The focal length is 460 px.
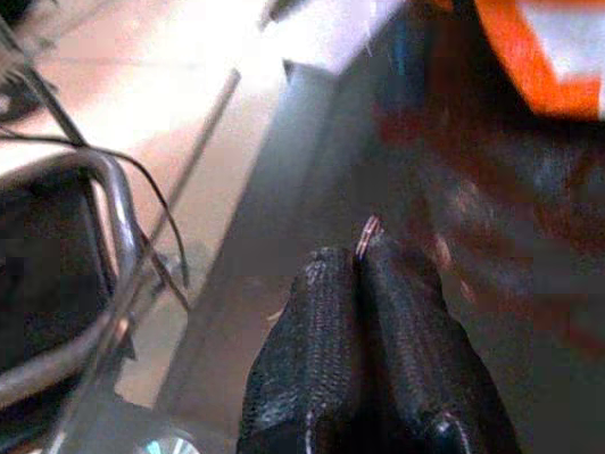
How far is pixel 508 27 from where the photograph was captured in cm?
19.7

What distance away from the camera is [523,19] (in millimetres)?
191

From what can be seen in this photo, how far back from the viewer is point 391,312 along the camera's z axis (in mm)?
71

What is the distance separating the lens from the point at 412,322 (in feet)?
0.22

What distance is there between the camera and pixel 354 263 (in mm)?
86

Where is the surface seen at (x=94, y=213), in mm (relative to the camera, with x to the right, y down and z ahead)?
(-201, -13, 449)

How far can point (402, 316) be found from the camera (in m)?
0.07

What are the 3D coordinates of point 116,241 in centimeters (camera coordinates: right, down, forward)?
(-14.9, 1.2, 37.1)

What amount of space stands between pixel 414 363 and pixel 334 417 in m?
0.01

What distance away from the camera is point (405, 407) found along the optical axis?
60 millimetres

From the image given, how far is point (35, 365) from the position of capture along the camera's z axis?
12.49 inches

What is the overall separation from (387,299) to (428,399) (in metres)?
0.02

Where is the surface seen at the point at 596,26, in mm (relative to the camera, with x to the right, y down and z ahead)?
(114, -78, 173)

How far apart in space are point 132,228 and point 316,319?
1.135 feet

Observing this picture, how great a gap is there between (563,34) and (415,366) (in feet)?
0.59

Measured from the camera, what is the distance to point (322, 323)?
0.07m

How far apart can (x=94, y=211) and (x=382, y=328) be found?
0.44 m

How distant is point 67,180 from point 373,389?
1.588 feet
